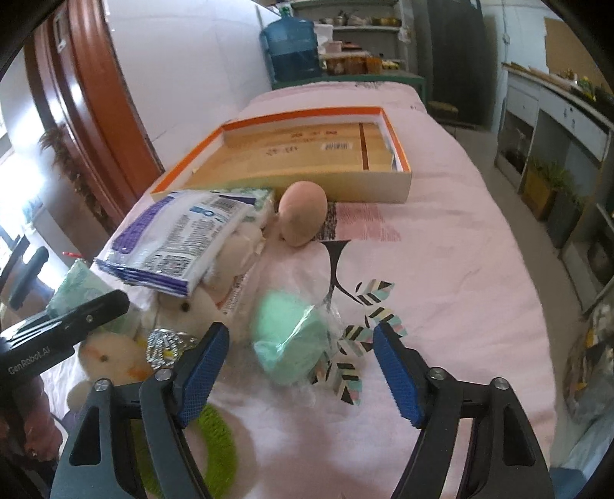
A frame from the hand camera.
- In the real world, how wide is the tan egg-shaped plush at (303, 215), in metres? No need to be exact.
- 0.04 metres.
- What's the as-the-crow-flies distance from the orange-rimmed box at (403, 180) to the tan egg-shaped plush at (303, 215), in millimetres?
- 97 millimetres.
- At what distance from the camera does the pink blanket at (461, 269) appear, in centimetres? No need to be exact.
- 15 centimetres.
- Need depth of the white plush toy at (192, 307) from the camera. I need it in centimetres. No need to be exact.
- 12 centimetres.
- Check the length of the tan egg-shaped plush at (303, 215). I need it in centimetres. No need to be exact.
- 5 centimetres.
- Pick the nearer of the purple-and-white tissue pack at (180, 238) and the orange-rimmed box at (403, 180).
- The purple-and-white tissue pack.
